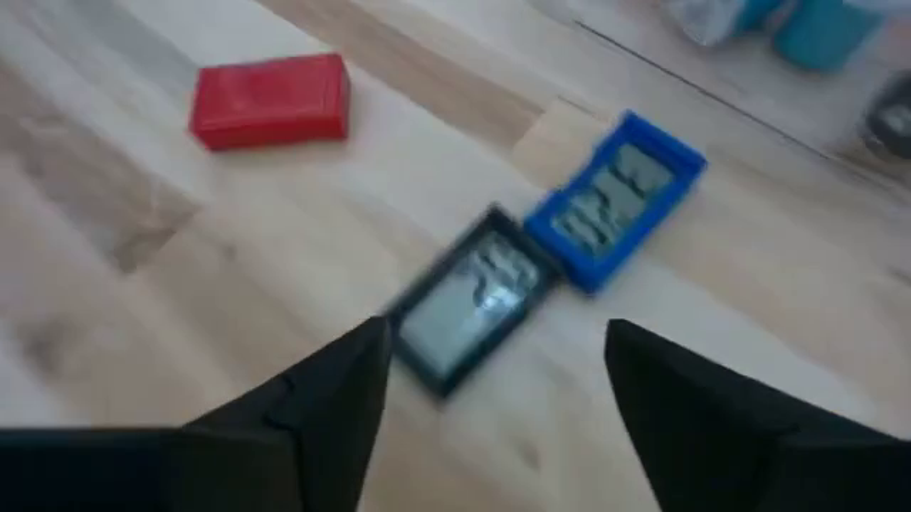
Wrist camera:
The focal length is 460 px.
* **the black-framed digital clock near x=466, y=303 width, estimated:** 4 centimetres.
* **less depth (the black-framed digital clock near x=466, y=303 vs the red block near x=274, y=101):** The black-framed digital clock.
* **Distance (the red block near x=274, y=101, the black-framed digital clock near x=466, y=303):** 12 centimetres.
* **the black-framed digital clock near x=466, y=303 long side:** 6 centimetres.
